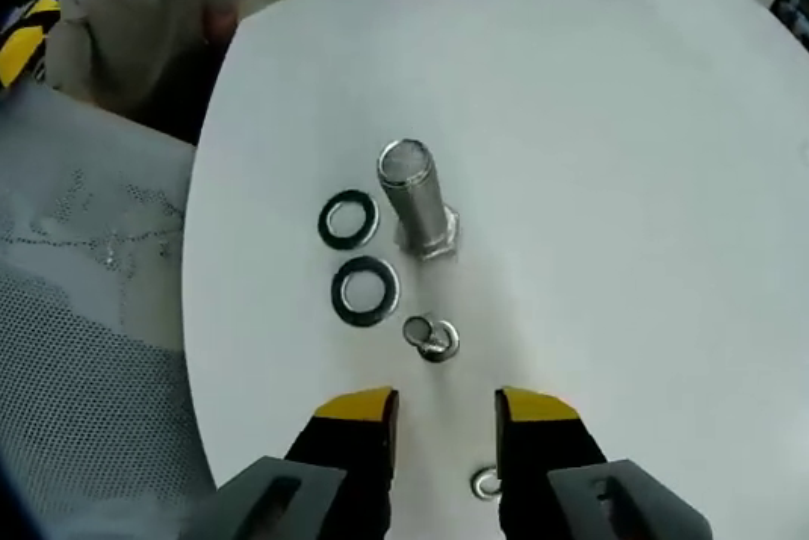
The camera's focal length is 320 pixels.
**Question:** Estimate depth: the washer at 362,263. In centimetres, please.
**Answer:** 15.8 centimetres

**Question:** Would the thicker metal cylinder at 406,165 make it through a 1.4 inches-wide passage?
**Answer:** yes

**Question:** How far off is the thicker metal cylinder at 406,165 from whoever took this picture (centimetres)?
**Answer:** 9.8 centimetres

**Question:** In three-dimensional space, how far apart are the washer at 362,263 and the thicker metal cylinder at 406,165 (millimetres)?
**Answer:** 74 millimetres

